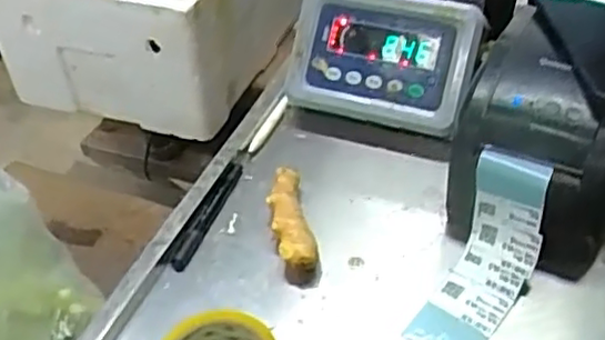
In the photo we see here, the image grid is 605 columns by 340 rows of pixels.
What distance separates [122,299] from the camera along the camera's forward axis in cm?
65.9

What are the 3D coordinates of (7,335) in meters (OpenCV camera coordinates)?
(-0.274, 0.153, 0.702)

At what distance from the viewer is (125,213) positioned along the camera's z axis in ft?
3.451

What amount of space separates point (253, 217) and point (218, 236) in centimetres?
3.9

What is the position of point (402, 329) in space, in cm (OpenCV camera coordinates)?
(8.4, 13.4, 62.8)

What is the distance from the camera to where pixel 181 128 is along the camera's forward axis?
1090 mm

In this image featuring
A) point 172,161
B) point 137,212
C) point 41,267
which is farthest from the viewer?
point 172,161

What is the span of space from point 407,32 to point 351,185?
173 mm

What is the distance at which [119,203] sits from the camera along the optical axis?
3.493 ft

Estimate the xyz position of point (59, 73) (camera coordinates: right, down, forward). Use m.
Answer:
(-0.353, -0.140, 1.089)

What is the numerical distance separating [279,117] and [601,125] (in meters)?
0.359

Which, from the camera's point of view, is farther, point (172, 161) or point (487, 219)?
point (172, 161)

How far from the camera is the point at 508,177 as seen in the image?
0.639 meters

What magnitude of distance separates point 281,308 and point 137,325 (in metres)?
0.125

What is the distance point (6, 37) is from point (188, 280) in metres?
0.619

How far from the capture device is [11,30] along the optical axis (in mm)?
1095

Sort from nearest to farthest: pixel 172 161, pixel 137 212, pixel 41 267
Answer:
1. pixel 41 267
2. pixel 137 212
3. pixel 172 161

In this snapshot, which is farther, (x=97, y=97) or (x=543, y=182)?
(x=97, y=97)

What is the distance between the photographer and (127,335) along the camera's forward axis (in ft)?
2.115

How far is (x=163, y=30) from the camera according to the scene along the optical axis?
38.94 inches

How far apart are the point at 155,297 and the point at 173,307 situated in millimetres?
21

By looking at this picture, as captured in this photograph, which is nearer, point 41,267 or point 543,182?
point 543,182

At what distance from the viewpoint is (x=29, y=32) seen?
1083mm
